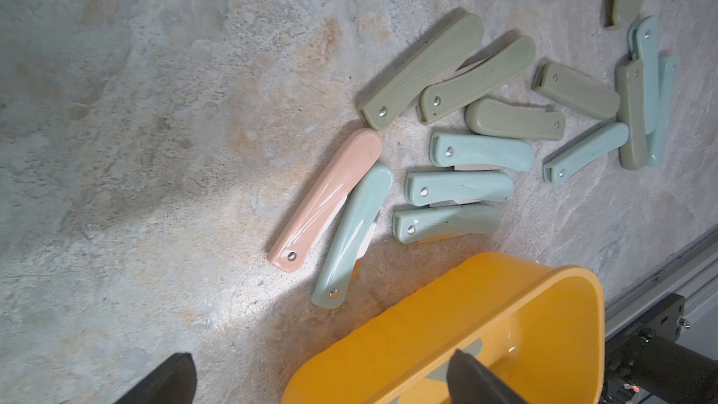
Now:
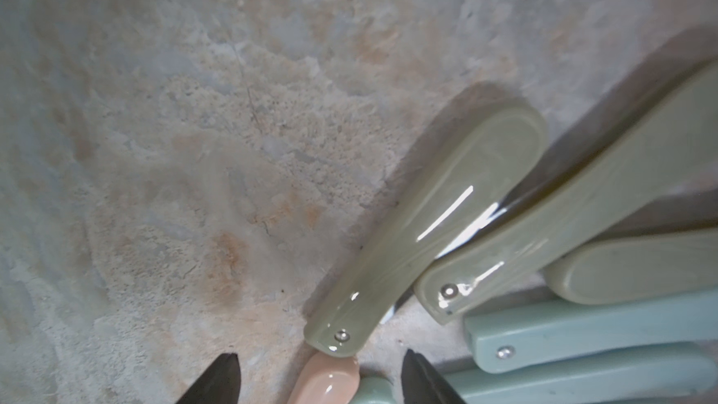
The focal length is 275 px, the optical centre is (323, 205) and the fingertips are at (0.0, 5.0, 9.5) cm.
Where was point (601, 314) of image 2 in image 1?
[486, 137]
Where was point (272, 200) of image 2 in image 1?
[367, 13]
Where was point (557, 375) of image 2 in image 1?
[466, 172]
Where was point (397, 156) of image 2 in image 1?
[427, 23]
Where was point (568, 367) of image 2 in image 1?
[470, 169]
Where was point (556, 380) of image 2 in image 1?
[465, 176]
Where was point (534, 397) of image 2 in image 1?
[454, 187]
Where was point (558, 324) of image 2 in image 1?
[472, 140]
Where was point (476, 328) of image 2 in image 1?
[439, 134]
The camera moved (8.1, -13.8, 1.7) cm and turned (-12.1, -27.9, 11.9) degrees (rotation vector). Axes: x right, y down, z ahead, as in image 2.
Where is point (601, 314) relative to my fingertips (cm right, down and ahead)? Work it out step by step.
Same point in image 1: (486, 137)
Lens distortion: small
Corrected for the turn = (486, 137) rotated by (12.1, 27.9, -11.9) degrees = (777, -87)
Parallax in y = -87 - 314 = -401 px
Pixels from centre = -87 - 205 = -292 px
Depth = (focal length * move down - pixels from centre * move ahead) / parallax = (275 * (-13.8) - (-292) * 1.7) / (-401) = (-3795 - (-496.4)) / (-401) = -3298.6 / (-401) = 8.2 cm
Right of the camera ≈ 8.4 cm
Down from the camera ≈ 3.0 cm
From the fingertips = (right, down, depth) - fingertips = (8.4, 3.0, 8.2) - (0.0, 5.0, 9.5) = (8.4, -2.0, -1.3) cm
Between the fingers? no
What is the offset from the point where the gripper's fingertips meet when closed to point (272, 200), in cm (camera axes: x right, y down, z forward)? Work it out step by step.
Same point in image 1: (367, 13)
Lens distortion: small
Corrected for the turn = (367, 13) rotated by (12.1, 27.9, -11.9) degrees = (487, -175)
Parallax in y = -175 - 200 = -375 px
Pixels from centre = -175 - 205 = -380 px
Depth = (focal length * move down - pixels from centre * move ahead) / parallax = (275 * (-13.8) - (-380) * 1.7) / (-375) = (-3795 - (-646)) / (-375) = -3149 / (-375) = 8.4 cm
Right of the camera = (x - centre x) * depth / focal length = (272 - 323) * 8.4 / 275 = -1.6 cm
Down from the camera = (y - centre y) * depth / focal length = (200 - 205) * 8.4 / 275 = -0.2 cm
From the fingertips = (right, down, depth) - fingertips = (-1.6, -0.2, 8.4) - (0.0, 5.0, 9.5) = (-1.6, -5.2, -1.1) cm
Between the fingers? no
